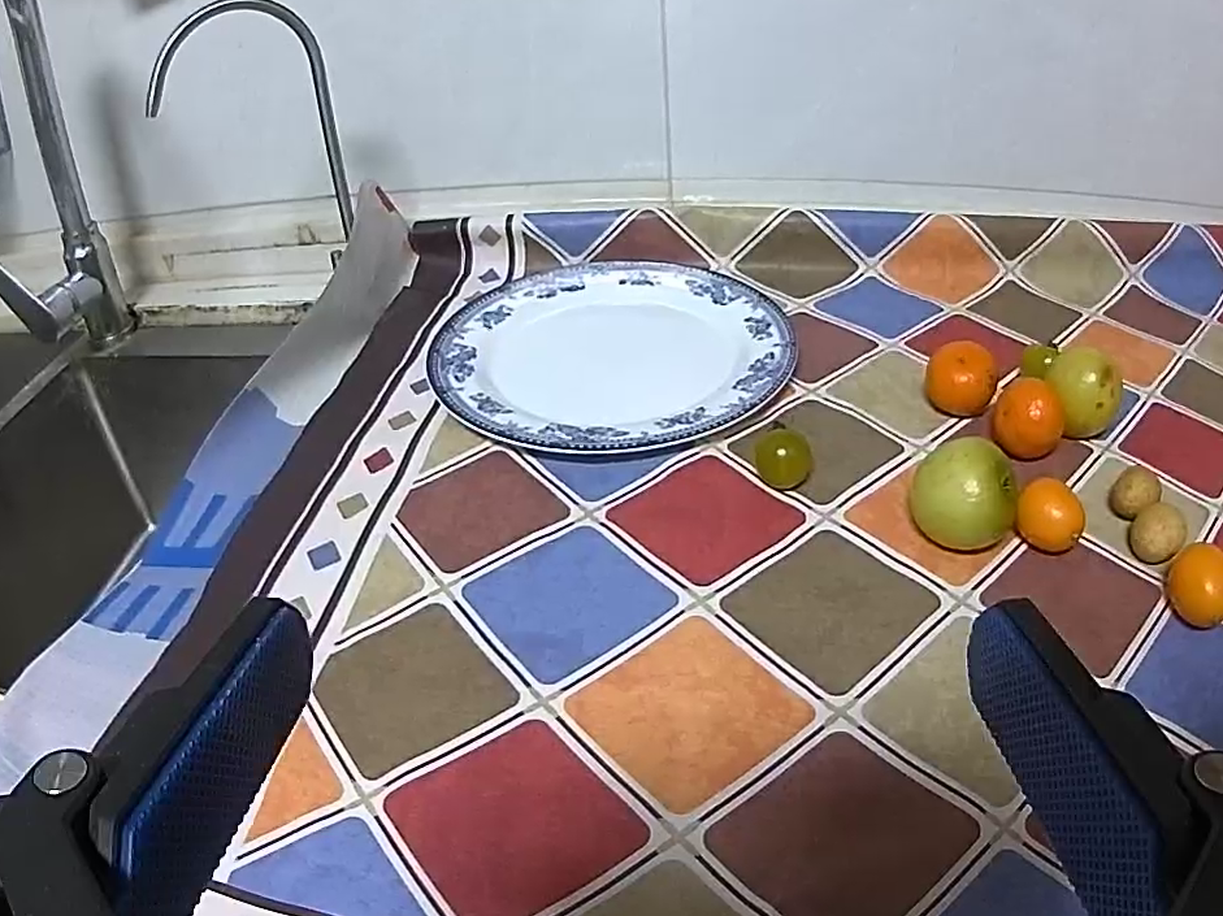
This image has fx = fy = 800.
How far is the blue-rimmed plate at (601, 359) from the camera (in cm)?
46.9
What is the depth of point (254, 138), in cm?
59.2
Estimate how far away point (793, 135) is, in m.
0.559
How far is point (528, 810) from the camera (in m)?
0.237
